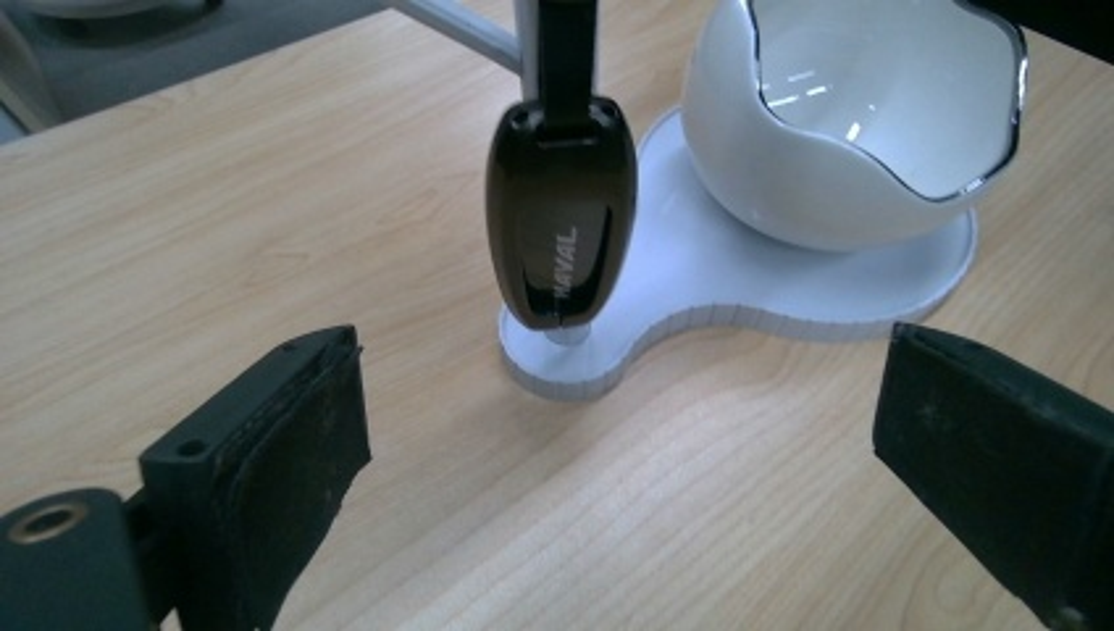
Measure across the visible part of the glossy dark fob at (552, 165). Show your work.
Real size ≈ 3.6 cm
Endpoints: (490, 165), (634, 165)
Apparent size = 634 − 490 = 144 px
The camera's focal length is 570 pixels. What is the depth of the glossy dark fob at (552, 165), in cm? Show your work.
Distance = focal length × real size ÷ apparent size = 570 × 3.6 ÷ 144 = 14.2 cm
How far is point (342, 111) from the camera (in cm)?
34.5
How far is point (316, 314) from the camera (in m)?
0.261
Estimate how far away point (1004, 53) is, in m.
0.231
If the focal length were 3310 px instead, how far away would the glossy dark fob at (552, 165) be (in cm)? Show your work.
Distance = focal length × real size ÷ apparent size = 3310 × 3.6 ÷ 144 = 82.8 cm
